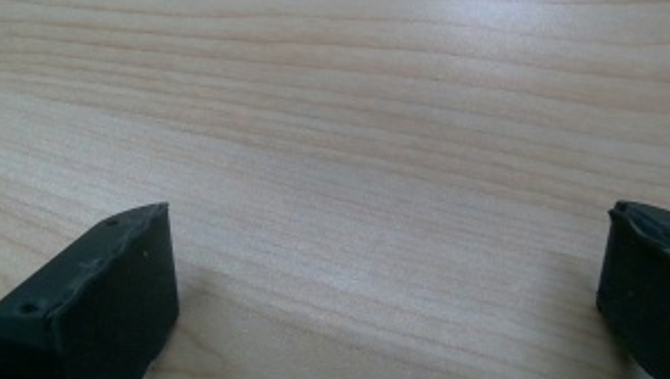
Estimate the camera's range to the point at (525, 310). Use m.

about 0.120 metres

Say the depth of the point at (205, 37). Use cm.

about 17.0 centimetres

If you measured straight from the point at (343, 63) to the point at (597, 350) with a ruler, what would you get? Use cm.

about 10.9 centimetres

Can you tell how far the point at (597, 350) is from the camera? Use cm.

about 11.4 centimetres

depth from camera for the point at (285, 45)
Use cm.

about 16.5 centimetres

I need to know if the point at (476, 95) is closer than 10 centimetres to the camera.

no

